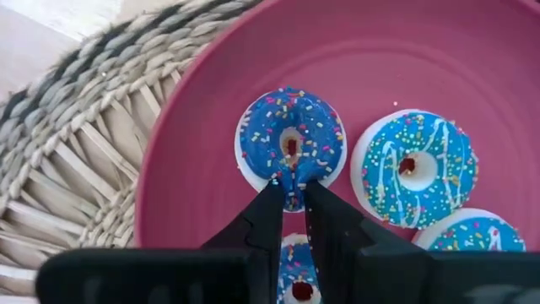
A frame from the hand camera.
Input: How far is the small blue-sprinkled toy donut at <475, 230> from the round red plate at <440, 56>? Report lengths in mm. No need to be exact.
Output: 73 mm.
Input: Along the viewing direction, how far away is the small blue-sprinkled toy donut at <475, 230>? Report lengths in mm. No need to be exact.
Output: 110 mm.
Input: How wide should I open the fingers to get around the blue-iced donut at <413, 160>? Report lengths in mm. No need to be exact.
Output: 48 mm.
